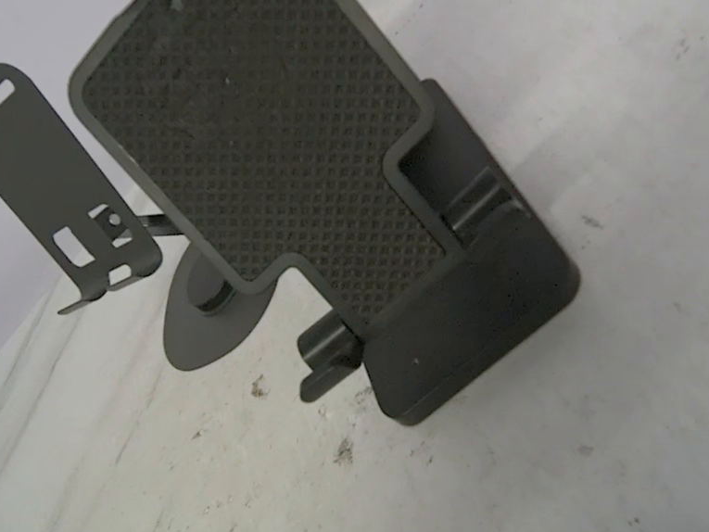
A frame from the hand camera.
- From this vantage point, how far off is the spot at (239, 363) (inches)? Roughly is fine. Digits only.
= 10
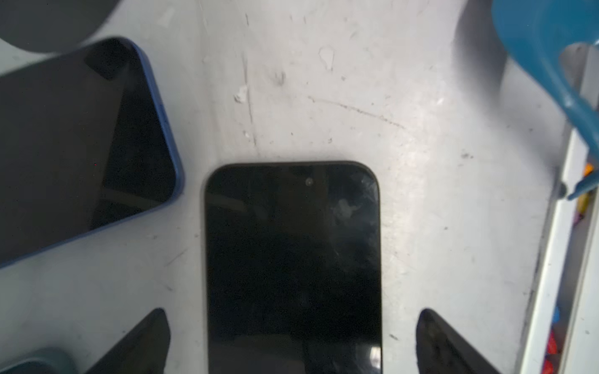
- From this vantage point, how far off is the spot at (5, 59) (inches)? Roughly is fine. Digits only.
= 5
